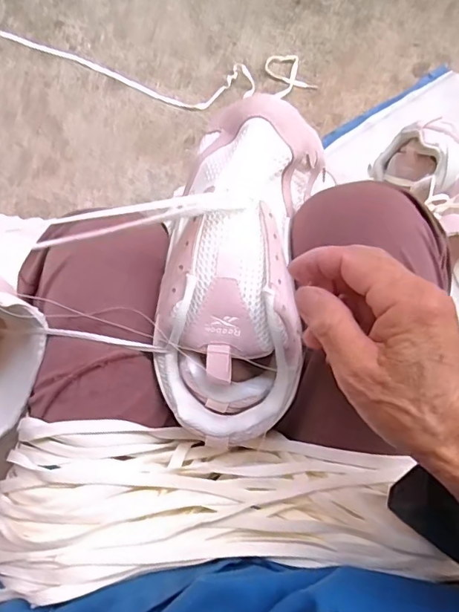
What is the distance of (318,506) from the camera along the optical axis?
319mm

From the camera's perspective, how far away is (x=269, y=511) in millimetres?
321

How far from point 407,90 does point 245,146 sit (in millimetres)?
714

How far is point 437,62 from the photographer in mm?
931

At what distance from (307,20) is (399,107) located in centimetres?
25.5

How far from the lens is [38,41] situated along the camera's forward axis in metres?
0.933

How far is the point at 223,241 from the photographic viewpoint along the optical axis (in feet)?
1.076

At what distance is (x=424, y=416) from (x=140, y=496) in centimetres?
19.9

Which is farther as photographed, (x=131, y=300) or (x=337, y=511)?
(x=131, y=300)

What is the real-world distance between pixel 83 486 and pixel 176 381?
0.091 m

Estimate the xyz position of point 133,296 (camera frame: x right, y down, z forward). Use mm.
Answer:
(-68, -7, 347)

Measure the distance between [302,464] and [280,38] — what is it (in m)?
0.865

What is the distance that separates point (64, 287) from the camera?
0.356m

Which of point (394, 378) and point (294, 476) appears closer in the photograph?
point (394, 378)

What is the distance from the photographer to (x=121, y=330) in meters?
0.335

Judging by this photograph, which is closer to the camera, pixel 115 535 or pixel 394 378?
pixel 394 378

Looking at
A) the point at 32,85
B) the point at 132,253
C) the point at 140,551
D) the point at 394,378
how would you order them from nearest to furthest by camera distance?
the point at 394,378 → the point at 140,551 → the point at 132,253 → the point at 32,85

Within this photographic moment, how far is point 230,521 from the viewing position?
32.1 cm

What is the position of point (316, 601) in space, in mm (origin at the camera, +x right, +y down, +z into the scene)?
(45, 155, 258)

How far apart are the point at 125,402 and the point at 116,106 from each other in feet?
2.348

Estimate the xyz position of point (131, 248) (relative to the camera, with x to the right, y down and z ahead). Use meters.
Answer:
(-0.070, -0.041, 0.351)

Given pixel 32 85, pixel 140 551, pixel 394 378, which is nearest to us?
pixel 394 378

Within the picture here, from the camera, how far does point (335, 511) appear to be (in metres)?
0.316
